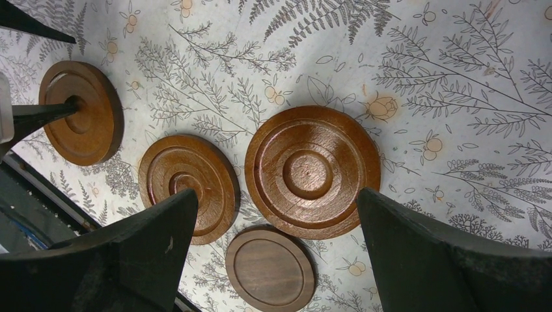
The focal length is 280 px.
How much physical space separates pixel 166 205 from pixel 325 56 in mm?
157

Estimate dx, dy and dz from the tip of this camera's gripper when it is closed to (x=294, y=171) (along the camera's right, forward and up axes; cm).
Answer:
(1.4, 8.0, 0.8)

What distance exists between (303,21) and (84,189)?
309 millimetres

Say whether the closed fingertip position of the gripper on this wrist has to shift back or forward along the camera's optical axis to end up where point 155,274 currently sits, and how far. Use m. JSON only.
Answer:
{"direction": "back", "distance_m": 0.050}

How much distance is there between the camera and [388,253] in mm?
108

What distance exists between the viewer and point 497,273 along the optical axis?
0.179 feet

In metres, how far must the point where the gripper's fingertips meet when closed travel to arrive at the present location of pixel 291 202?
0.09

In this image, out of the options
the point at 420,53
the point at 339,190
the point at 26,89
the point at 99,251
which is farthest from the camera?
the point at 26,89

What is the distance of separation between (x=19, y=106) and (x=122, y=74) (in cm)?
9.3

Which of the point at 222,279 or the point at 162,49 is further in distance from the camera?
the point at 222,279

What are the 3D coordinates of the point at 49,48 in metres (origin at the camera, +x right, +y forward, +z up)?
(-0.247, 0.299, 0.119)

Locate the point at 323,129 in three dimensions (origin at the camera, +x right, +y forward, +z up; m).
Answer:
(0.034, 0.212, 0.023)

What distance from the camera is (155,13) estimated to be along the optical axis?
24.9cm

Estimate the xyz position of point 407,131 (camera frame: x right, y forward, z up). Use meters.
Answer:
(0.093, 0.202, 0.020)

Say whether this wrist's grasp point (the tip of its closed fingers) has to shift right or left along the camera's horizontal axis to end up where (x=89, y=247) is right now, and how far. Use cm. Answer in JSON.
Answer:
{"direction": "left", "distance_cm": 4.7}

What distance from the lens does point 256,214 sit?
258 mm

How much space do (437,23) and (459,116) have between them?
6.3 cm

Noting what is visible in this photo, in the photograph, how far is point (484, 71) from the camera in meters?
0.18

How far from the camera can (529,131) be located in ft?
0.59

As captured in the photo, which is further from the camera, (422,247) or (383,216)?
(383,216)

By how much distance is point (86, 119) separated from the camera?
0.961 ft

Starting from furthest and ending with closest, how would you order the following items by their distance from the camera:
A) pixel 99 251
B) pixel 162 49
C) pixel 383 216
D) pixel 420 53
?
pixel 162 49 > pixel 420 53 > pixel 383 216 > pixel 99 251

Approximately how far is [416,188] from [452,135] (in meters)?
0.04

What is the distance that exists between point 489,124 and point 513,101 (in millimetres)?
19

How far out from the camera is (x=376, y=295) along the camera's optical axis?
237 mm

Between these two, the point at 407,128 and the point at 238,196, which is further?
the point at 238,196

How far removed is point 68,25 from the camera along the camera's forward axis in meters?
0.28
